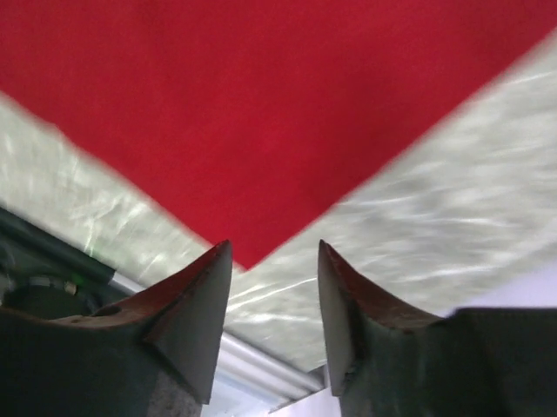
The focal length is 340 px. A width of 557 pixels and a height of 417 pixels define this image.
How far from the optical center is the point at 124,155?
0.683 ft

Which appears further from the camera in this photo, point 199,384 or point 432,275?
point 432,275

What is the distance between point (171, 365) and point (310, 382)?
36.7 centimetres

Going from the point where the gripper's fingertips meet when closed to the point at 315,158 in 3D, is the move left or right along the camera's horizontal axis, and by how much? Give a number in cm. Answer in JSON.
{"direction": "right", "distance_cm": 2.4}

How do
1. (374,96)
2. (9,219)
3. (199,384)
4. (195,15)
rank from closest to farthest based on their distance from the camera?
(199,384), (195,15), (374,96), (9,219)

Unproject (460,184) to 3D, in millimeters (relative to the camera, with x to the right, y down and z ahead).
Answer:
(117, -15, 227)

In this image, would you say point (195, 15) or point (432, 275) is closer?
point (195, 15)

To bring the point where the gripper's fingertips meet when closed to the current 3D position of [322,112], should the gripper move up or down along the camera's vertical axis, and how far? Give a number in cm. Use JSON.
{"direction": "up", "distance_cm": 7.2}

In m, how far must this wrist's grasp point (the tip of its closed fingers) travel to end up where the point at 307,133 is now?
0.083

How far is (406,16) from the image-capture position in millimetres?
165

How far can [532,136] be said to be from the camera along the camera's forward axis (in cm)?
20.7

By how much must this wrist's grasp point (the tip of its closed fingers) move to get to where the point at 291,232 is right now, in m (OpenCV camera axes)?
(0.010, 0.000, 0.101)

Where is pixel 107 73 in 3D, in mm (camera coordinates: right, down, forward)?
(-94, -70, 178)

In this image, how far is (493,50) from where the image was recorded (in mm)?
176

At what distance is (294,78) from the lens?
183mm

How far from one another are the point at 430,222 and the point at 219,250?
0.176 m

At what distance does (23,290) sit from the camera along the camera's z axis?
0.799 ft

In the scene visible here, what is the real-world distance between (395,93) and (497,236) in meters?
0.149

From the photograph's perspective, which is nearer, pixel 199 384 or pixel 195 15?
pixel 199 384

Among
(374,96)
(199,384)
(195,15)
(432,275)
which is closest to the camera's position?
(199,384)

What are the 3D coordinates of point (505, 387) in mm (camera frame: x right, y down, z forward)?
(19, 16, 29)

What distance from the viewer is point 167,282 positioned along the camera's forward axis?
97 millimetres

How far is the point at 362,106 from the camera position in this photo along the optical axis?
193mm

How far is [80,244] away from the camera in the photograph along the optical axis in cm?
25.4

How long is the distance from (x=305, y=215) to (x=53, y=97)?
16.5 centimetres

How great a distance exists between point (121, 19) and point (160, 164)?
81 millimetres

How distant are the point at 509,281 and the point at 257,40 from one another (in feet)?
0.922
